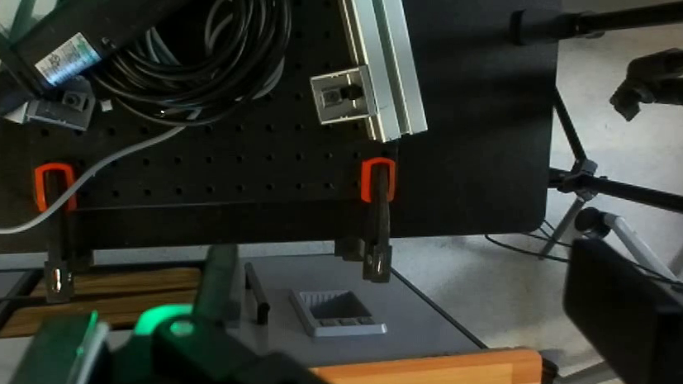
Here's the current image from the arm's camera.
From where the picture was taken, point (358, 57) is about 0.556 m away.
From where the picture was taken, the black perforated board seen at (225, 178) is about 0.582 m away.
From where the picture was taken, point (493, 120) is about 0.645 m away.
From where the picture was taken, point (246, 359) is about 0.106 m away.
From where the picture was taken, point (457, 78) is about 0.629 m away.
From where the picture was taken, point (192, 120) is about 0.531 m away.
